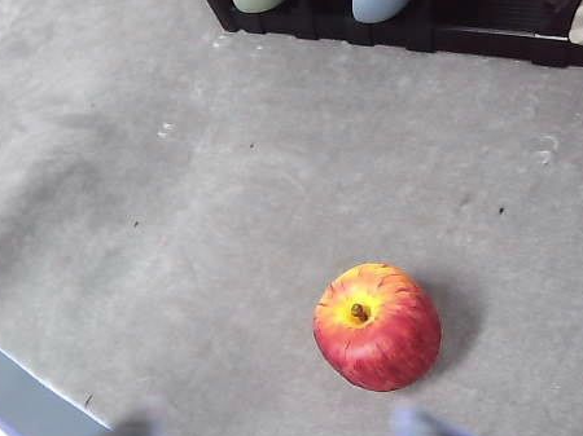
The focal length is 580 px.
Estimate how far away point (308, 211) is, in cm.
44.7
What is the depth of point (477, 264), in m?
0.379
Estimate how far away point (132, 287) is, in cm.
48.8
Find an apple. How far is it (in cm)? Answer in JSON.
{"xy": [376, 317], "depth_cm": 32.1}
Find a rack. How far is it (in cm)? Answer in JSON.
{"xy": [525, 29], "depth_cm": 41.0}
